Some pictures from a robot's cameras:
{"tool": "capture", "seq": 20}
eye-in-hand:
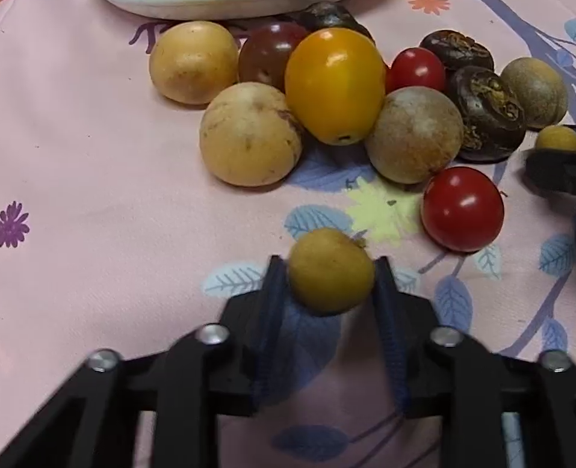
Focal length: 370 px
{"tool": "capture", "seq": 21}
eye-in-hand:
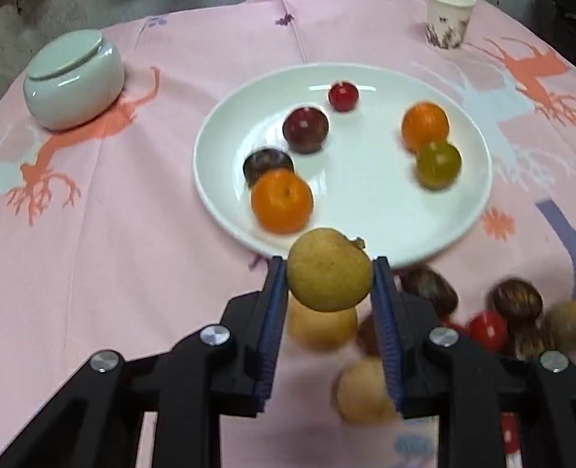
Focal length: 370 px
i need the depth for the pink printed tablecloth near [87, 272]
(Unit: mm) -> The z-distance from the camera to the pink printed tablecloth near [87, 272] is 269mm.
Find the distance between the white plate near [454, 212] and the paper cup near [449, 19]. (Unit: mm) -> From the white plate near [454, 212] to the paper cup near [449, 19] it is 297mm.
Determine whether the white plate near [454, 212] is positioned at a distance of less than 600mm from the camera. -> Yes
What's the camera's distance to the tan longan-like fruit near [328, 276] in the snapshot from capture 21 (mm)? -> The z-distance from the camera to the tan longan-like fruit near [328, 276] in the snapshot from capture 21 is 109mm.
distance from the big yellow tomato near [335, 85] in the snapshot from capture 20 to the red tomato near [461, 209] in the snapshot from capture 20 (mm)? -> The 3D distance between the big yellow tomato near [335, 85] in the snapshot from capture 20 and the red tomato near [461, 209] in the snapshot from capture 20 comes to 60mm.
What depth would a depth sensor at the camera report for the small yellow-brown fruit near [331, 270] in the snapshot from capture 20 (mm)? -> The estimated depth of the small yellow-brown fruit near [331, 270] in the snapshot from capture 20 from the camera is 109mm.
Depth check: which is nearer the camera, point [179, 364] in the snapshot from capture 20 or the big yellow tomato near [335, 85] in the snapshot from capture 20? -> Of point [179, 364] in the snapshot from capture 20 and the big yellow tomato near [335, 85] in the snapshot from capture 20, the one in front from the camera's view is point [179, 364] in the snapshot from capture 20.
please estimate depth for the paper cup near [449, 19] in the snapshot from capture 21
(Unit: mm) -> By my estimate, the paper cup near [449, 19] in the snapshot from capture 21 is 390mm from the camera.
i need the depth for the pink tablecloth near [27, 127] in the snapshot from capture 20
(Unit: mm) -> The pink tablecloth near [27, 127] in the snapshot from capture 20 appears at a camera distance of 168mm.
